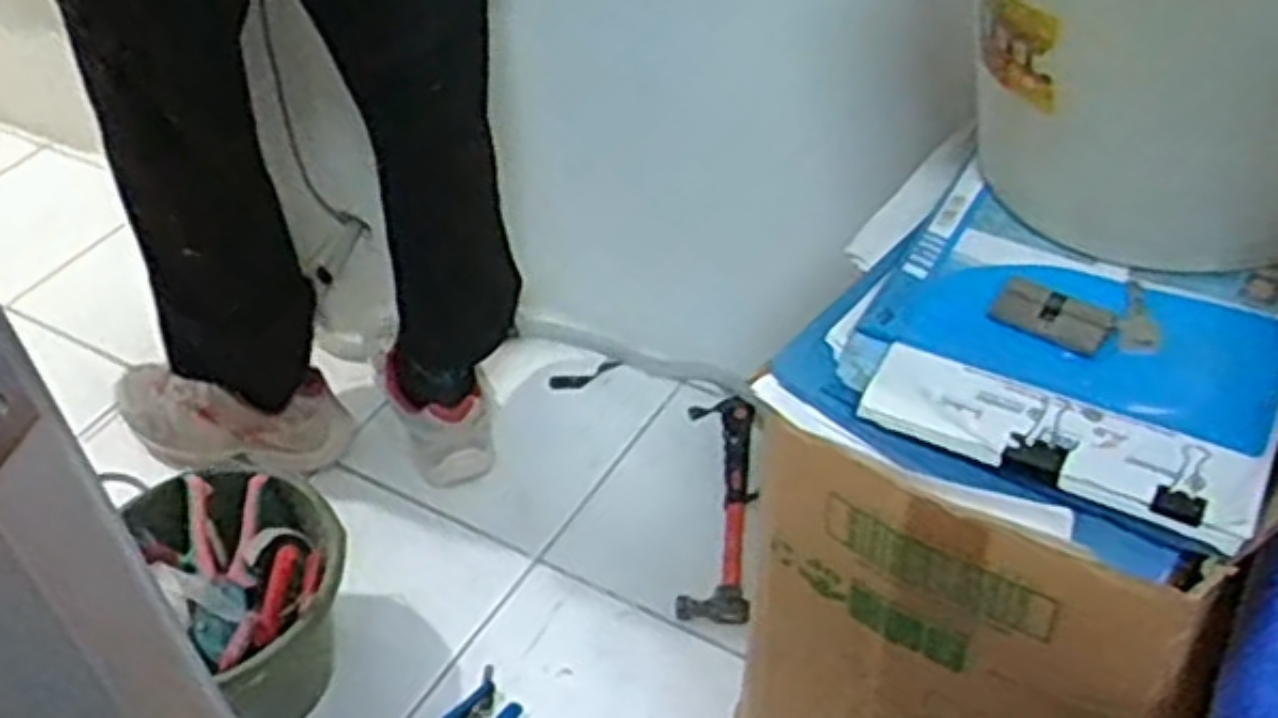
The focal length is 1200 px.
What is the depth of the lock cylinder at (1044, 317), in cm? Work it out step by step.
Edges: (997, 294), (1108, 339)
Real span parallel to the image plane ≈ 7.1 cm
Span in the image = √((1108 − 997)² + (339 − 294)²) = 120 px
Distance = focal length × real span / span in the image = 1200 × 7.1 / 120 = 71.0 cm
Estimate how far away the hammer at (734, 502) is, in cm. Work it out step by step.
Edges: (730, 396), (714, 622)
Real span parallel to the image plane ≈ 24.2 cm
Span in the image = √((730 − 714)² + (622 − 396)²) = 227 px
Distance = focal length × real span / span in the image = 1200 × 24.2 / 227 = 127.9 cm
